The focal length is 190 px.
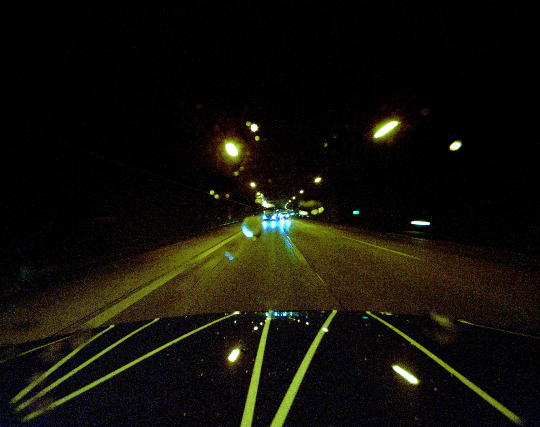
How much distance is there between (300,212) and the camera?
2730 inches

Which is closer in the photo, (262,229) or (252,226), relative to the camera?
(262,229)

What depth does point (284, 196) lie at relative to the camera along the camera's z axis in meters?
37.3

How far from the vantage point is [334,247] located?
30.1 ft

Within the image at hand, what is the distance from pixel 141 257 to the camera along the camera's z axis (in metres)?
7.67

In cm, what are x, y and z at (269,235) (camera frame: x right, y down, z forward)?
(-10, 152, 1432)

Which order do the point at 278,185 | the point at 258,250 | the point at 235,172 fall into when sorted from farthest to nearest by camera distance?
the point at 278,185 > the point at 235,172 > the point at 258,250

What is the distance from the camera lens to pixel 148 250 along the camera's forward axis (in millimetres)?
8419

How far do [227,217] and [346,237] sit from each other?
18258mm

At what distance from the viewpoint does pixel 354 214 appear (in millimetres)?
22181

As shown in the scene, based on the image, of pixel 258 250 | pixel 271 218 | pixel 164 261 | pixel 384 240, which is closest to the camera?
pixel 164 261

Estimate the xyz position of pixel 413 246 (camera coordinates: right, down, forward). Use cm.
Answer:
(674, 148, 897)

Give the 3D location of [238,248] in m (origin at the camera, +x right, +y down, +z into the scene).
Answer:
(-1.56, 1.59, 9.08)

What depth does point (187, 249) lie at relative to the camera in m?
9.18

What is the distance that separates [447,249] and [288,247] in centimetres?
685

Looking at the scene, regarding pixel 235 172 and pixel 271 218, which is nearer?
pixel 235 172

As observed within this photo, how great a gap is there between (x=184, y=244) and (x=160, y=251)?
6.55ft

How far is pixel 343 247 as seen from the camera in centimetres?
918

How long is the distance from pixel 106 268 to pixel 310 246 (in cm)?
793

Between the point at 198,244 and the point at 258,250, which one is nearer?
the point at 258,250

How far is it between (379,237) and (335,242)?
4.07 meters

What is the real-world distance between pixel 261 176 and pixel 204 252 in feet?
32.5

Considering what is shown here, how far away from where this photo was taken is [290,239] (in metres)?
12.2
